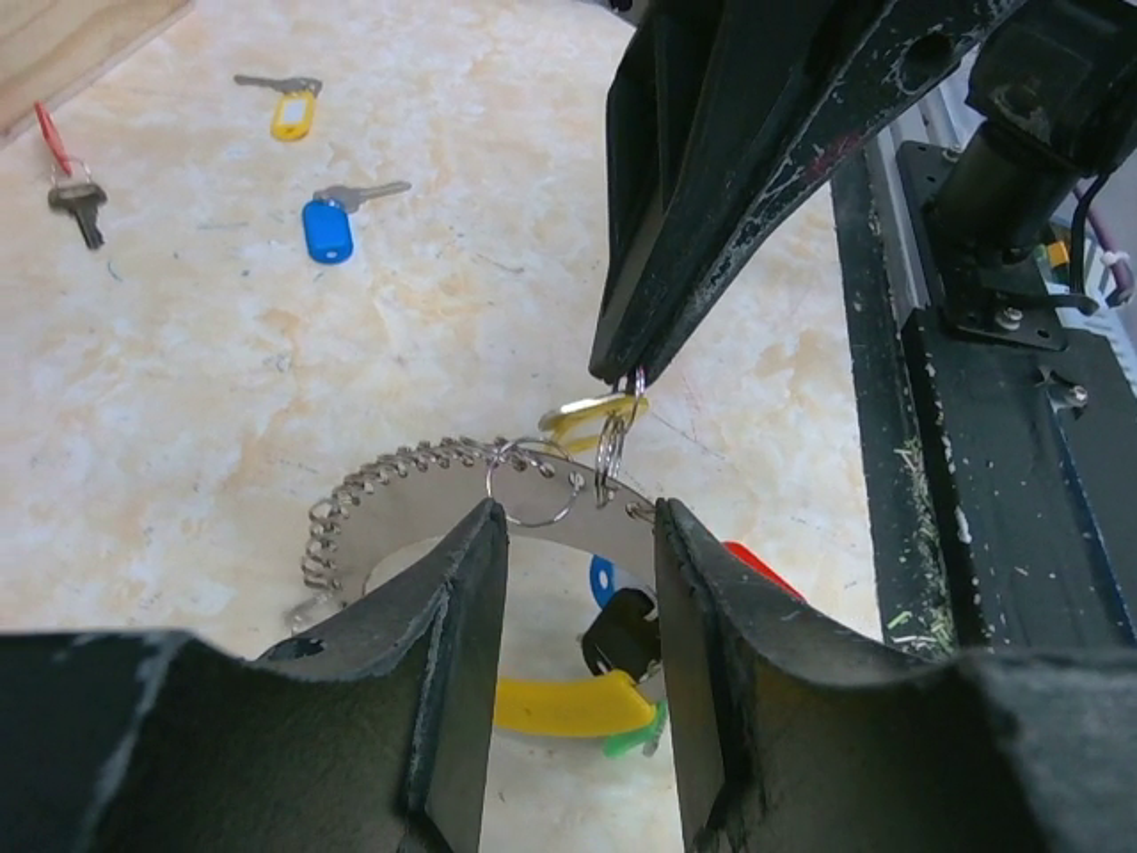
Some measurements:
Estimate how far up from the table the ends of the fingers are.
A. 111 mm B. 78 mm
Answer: A
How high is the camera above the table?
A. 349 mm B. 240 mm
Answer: B
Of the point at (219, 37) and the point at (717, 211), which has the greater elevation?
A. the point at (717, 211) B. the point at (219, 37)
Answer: A
